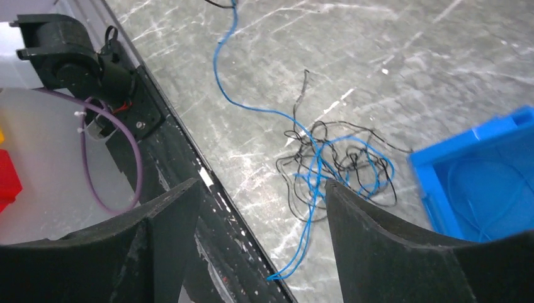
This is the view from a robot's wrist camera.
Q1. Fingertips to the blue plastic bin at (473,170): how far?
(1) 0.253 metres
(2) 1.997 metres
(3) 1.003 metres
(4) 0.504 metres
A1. 1

